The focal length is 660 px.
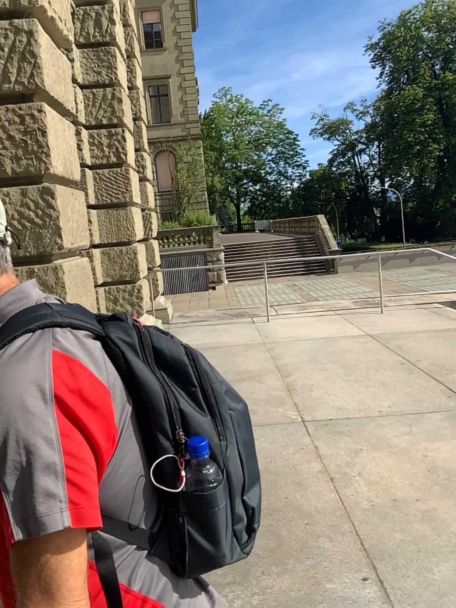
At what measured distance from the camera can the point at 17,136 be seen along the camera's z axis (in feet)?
13.6

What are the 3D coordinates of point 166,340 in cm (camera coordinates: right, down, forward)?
(-9, 5, 98)

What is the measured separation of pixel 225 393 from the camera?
102 centimetres

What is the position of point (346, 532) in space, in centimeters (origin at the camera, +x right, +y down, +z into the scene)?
(59, 114, 336)

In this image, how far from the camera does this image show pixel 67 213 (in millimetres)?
4249

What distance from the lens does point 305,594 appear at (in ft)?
9.44

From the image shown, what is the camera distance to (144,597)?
0.95 meters

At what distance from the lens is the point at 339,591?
2.87m

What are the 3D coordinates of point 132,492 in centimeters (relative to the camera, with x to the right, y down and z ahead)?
(-14, 27, 95)

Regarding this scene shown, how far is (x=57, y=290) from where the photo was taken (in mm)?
4181

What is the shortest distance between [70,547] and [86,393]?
7.6 inches

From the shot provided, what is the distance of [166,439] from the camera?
97cm

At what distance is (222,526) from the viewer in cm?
98

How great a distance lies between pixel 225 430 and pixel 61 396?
0.26 metres
